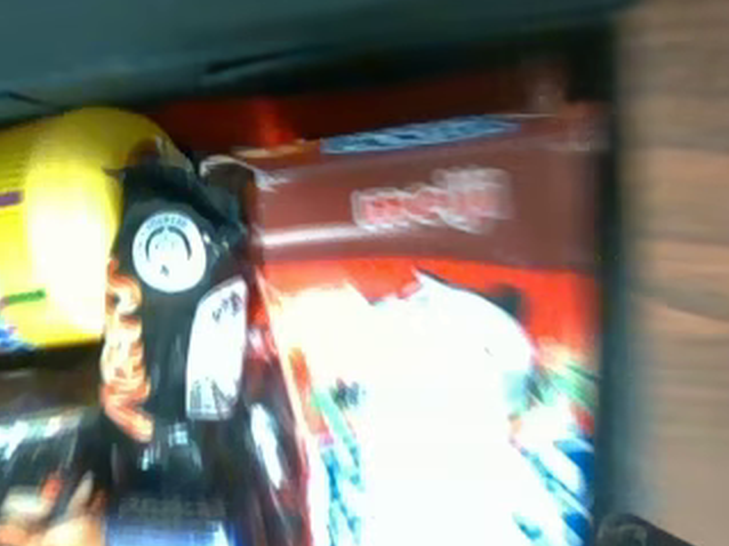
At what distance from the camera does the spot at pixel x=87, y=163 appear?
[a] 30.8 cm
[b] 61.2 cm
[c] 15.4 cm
c
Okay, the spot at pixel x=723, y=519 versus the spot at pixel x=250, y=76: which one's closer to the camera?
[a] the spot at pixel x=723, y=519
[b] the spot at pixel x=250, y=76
b
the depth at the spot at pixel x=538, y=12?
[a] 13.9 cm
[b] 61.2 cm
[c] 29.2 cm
a
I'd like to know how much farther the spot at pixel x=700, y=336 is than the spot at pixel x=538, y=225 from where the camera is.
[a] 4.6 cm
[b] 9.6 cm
b
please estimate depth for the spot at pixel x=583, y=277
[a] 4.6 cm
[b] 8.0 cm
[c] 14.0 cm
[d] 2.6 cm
c
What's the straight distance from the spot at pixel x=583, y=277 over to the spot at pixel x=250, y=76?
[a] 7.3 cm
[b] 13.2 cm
a
